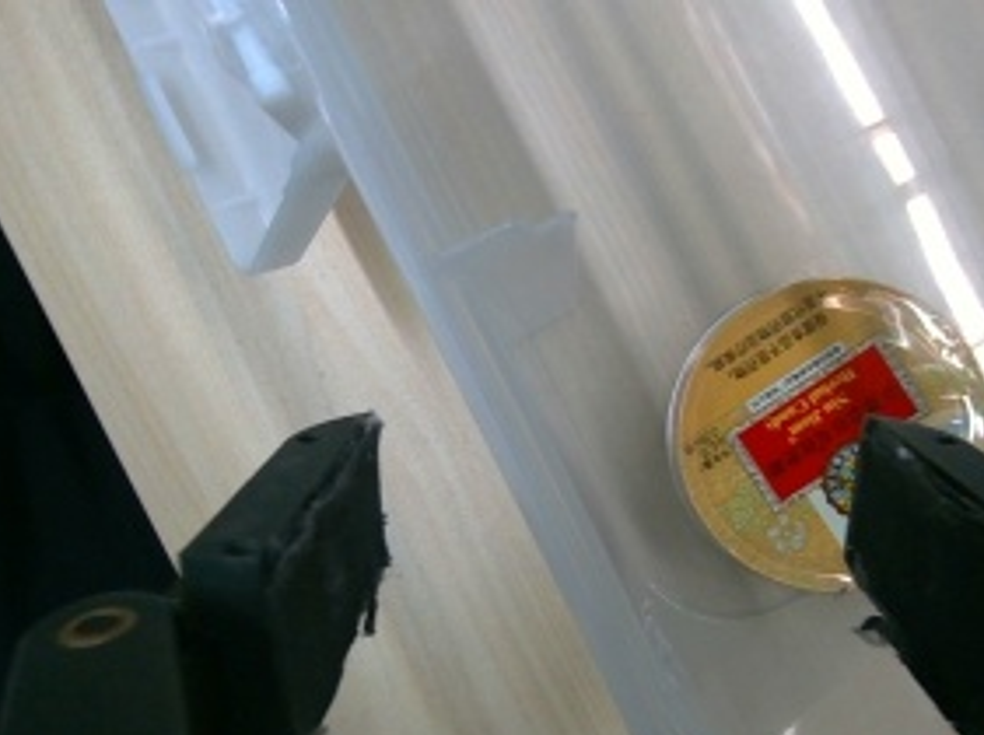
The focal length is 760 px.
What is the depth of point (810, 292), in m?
0.17
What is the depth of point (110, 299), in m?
0.20
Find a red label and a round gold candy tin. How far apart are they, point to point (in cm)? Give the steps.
Red label: pixel (793, 442), depth ≈ 16.6 cm
Round gold candy tin: pixel (828, 355), depth ≈ 16.5 cm
Difference in the image plane ≈ 2.0 cm
Depth difference = 16.6 - 16.5 = 0.1 cm
Total distance = √(difference in the image plane² + depth difference²) = √(2.0² + 0.1²) = 2.0 cm
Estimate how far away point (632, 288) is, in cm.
19.3
